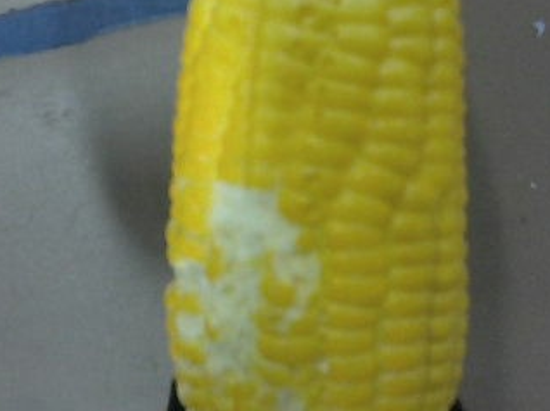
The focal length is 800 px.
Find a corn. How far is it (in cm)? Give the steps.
Location: (319, 247)
Endpoints: (175, 134), (462, 134)
Apparent span = 462 - 175 = 287 px
Physical span ≈ 4.2 cm
Depth = focal length × physical span / apparent span = 800 × 4.2 / 287 = 11.7 cm
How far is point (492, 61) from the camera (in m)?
0.181
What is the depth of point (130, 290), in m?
0.194
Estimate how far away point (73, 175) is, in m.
0.187
